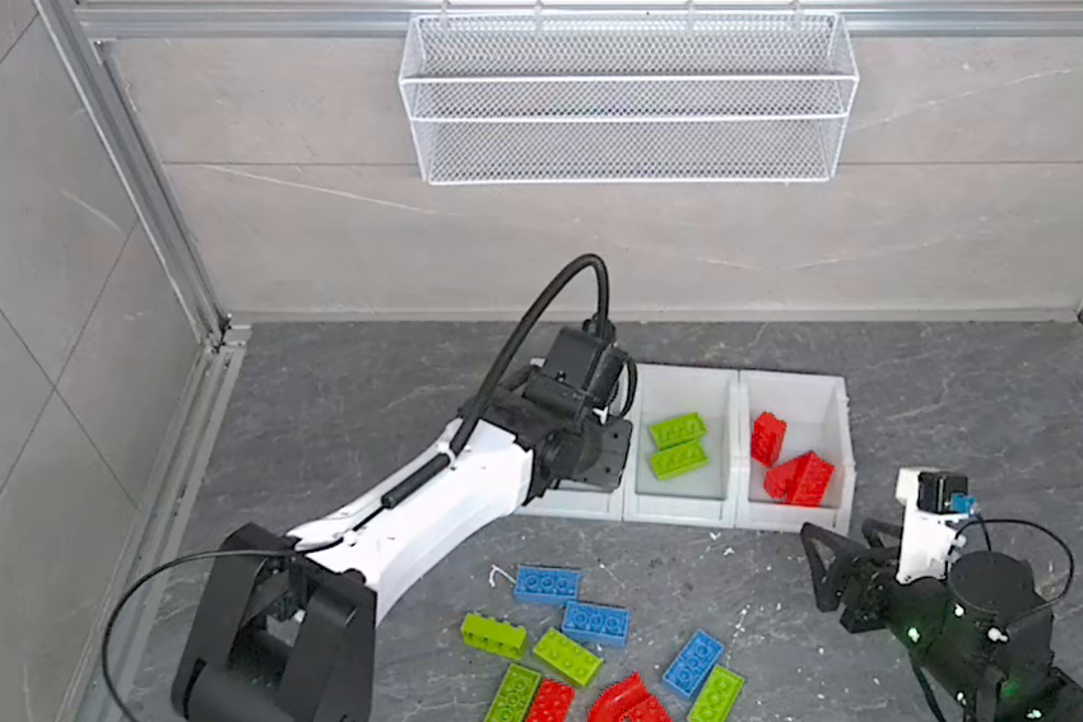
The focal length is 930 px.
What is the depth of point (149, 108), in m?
1.03
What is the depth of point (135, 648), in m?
0.96
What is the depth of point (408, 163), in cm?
93.3
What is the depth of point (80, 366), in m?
0.98
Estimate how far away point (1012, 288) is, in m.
1.25
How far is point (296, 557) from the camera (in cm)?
51.6
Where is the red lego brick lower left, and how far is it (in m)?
(547, 714), 0.875 m
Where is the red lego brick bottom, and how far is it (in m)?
(809, 475), 1.021 m
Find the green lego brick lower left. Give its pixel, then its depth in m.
(510, 708), 0.882 m
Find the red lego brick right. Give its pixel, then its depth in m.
(768, 431), 1.045 m
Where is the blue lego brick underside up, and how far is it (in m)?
(684, 675), 0.904 m
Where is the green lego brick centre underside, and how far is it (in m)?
(719, 693), 0.905 m
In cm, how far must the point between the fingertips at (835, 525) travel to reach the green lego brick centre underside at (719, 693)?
20.7
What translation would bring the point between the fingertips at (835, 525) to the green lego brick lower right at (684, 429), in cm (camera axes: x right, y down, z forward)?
-11.7, -7.9, 25.7
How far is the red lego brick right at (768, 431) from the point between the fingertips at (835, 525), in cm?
21.8
